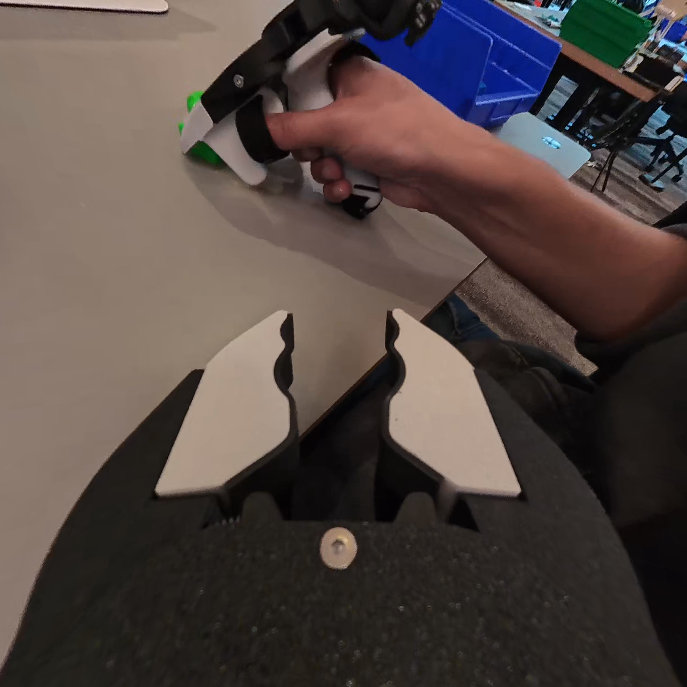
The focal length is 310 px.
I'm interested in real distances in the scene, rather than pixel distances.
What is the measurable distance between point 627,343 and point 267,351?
265 mm

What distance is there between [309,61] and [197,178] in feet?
0.386

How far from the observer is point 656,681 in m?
0.041

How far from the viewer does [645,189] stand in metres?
2.730

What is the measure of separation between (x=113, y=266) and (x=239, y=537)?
0.189m

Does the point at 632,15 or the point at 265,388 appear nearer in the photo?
the point at 265,388

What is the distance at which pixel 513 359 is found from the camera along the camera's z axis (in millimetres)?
334

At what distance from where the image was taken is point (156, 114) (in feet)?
0.854

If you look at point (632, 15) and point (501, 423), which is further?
point (632, 15)

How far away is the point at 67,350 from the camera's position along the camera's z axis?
0.488ft

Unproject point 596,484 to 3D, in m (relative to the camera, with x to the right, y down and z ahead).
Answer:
(0.167, 0.093, 0.204)

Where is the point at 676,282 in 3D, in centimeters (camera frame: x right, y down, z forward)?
(22.9, -4.2, 20.9)

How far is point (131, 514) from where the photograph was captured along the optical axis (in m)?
0.058

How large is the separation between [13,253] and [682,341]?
0.402m

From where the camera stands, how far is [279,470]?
0.071 meters

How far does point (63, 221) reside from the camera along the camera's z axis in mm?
184

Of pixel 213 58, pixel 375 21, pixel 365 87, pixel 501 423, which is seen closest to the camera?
pixel 501 423

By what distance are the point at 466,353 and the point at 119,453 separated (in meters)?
0.306

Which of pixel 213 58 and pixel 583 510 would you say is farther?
pixel 213 58

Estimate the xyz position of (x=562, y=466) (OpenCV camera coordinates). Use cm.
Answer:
(4.7, 2.6, 6.6)

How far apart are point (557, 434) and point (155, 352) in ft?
0.961

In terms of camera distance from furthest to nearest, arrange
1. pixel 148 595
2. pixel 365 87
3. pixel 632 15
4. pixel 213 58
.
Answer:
pixel 632 15 → pixel 213 58 → pixel 365 87 → pixel 148 595

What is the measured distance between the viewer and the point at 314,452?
16.5 centimetres
